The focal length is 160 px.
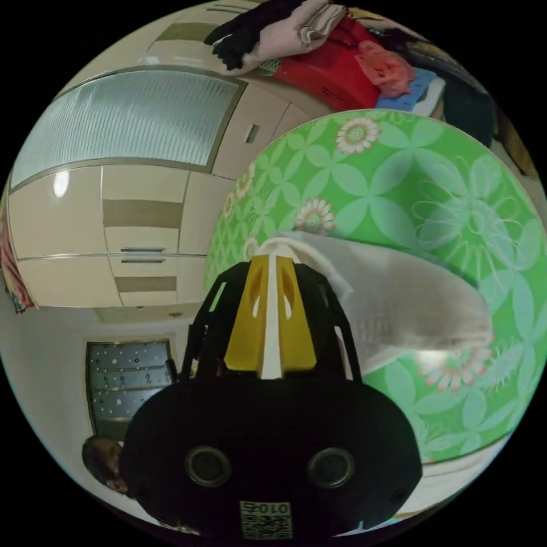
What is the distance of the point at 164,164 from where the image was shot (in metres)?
0.491

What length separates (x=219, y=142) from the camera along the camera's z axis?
0.527m

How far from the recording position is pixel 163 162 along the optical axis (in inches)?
19.00

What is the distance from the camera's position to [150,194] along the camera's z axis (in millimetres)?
548

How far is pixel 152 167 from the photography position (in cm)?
47.1

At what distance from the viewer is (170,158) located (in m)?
0.483
